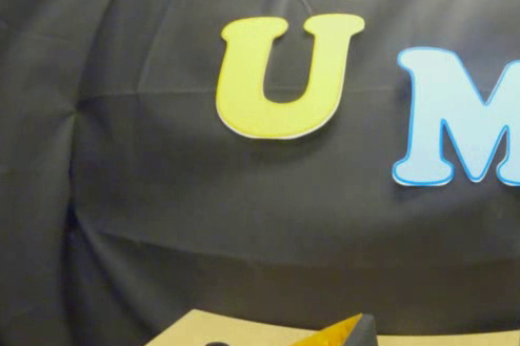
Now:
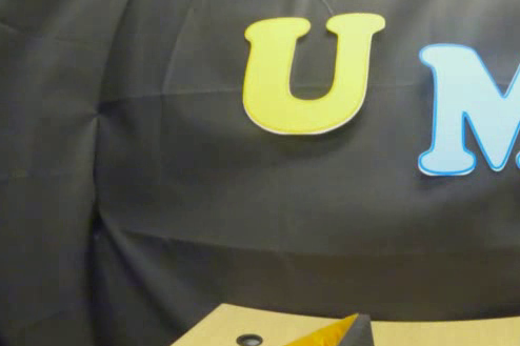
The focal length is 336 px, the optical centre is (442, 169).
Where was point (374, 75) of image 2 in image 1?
[350, 78]
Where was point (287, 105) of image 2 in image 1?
[260, 108]
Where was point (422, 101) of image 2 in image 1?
[400, 107]
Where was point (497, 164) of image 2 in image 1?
[476, 175]
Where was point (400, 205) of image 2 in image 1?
[373, 215]
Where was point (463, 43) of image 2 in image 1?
[445, 47]
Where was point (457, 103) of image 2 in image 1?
[436, 110]
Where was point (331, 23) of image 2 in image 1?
[308, 24]
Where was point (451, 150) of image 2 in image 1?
[427, 159]
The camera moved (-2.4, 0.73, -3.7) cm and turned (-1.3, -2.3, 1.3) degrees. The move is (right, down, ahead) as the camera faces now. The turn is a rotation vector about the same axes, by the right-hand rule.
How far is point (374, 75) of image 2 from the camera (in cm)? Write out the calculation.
Same point in image 1: (350, 78)
Lens distortion: too large to triangulate
Estimated depth ≈ 77.7 cm
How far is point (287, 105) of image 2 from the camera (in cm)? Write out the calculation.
Same point in image 1: (260, 108)
Lens distortion: too large to triangulate
Estimated depth ≈ 73.8 cm
